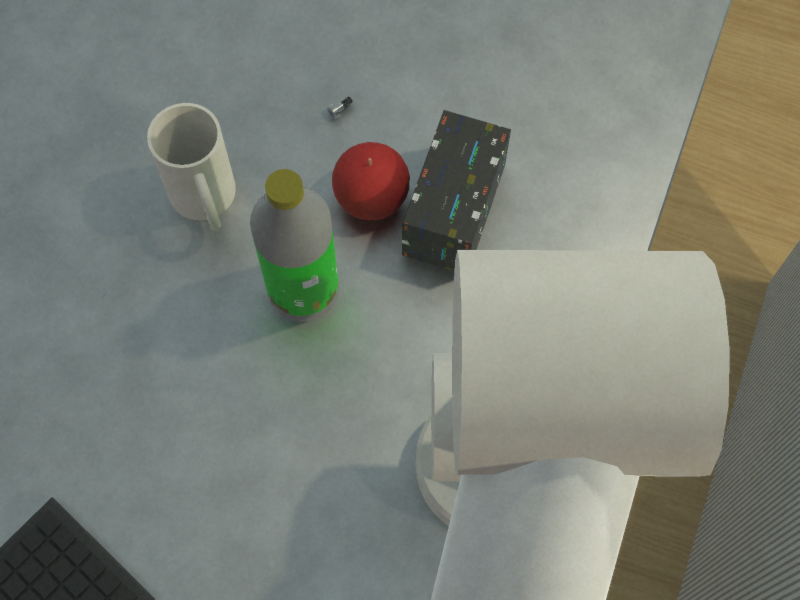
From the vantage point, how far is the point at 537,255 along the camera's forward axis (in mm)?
555

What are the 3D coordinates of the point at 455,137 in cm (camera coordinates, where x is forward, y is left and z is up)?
(118.1, -5.2, 15.2)

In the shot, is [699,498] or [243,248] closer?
[243,248]

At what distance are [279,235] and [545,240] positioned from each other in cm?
30.4

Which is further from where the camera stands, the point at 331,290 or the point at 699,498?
the point at 699,498

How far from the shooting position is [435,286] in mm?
1205

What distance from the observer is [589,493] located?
1.772 ft

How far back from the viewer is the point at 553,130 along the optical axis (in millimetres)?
1267

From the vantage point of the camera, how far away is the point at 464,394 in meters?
0.518

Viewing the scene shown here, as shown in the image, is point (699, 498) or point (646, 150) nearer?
point (646, 150)

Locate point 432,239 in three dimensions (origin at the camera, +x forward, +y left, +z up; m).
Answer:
(1.159, -0.030, 0.056)

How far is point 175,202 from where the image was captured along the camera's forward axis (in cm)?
120.9

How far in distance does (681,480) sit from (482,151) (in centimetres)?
86.4

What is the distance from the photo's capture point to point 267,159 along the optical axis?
1.255 metres

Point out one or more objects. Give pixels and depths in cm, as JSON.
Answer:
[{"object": "bottle", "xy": [295, 247], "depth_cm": 104.5}, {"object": "bolt", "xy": [338, 107], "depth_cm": 126.4}]

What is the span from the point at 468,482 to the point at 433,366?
1.360ft

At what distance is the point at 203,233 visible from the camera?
1.226 metres

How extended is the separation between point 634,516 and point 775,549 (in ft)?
1.799
